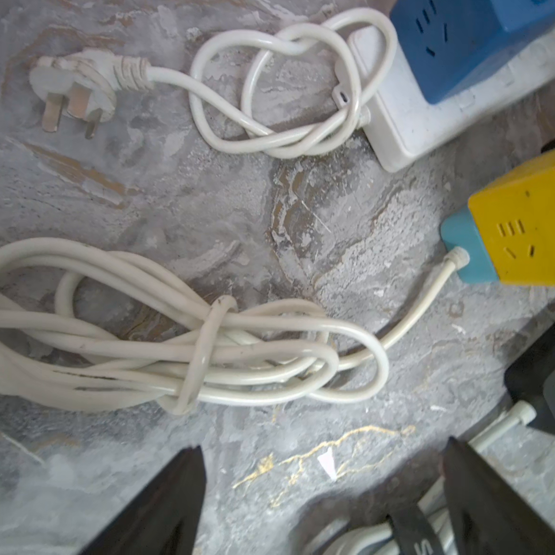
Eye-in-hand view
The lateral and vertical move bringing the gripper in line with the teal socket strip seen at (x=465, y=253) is 10 centimeters to the right and 0 centimeters up.
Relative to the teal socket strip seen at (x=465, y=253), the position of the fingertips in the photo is lower.
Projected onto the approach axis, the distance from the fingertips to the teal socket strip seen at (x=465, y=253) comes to 14 centimeters.
